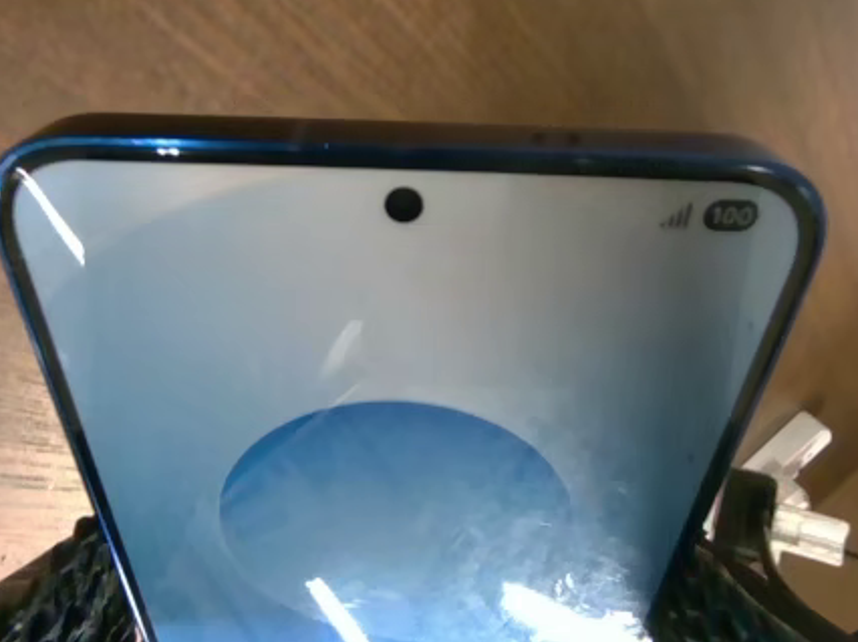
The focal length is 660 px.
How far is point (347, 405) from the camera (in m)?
0.072
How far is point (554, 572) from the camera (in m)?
0.085
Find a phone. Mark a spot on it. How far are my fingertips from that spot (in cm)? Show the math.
Where the fingertips would meet: at (404, 560), depth: about 9.5 cm
Phone: at (411, 335), depth: about 6.8 cm
Forward = object depth - fingertip depth = 6.8 - 9.5 = -2.7 cm
Right of the fingertips: about 0.1 cm
Down from the fingertips: about -3.3 cm
Distance = sqrt(forward^2 + right^2 + down^2) = sqrt((-2.7)^2 + 0.1^2 + (-3.3)^2) = 4.3 cm
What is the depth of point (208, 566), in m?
0.084
